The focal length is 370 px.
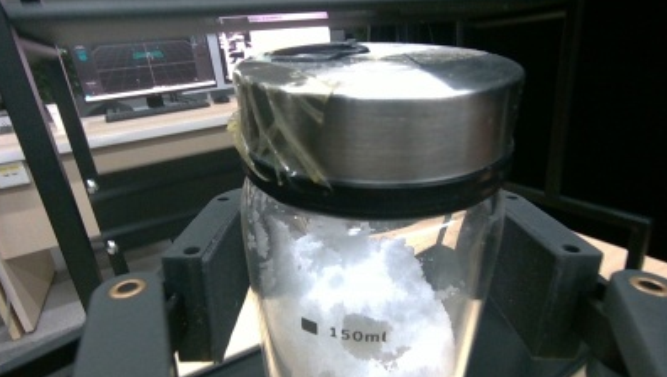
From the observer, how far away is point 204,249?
0.074 m

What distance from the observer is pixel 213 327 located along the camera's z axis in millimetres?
76

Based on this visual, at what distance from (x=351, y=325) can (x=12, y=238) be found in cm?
160.3

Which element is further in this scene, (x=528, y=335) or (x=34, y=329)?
(x=34, y=329)

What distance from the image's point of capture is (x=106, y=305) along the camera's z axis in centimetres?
6.3

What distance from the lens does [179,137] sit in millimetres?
1371

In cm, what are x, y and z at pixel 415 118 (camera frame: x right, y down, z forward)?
(1.2, -1.0, 5.4)

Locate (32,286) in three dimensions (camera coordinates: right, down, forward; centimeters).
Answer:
(-116.8, 38.3, 142.0)

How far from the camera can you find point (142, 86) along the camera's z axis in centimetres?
161.8

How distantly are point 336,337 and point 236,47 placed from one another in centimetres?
199.5

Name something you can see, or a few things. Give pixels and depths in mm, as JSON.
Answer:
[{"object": "lid", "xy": [374, 115], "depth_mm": 54}]

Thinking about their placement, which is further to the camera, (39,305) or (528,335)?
(39,305)

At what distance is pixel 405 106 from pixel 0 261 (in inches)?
65.47

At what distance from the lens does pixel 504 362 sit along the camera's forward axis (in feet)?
0.978

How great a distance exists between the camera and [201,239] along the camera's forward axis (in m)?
0.077

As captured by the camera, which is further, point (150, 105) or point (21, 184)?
point (150, 105)

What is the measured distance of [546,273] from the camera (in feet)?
0.243

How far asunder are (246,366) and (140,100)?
1.633 m
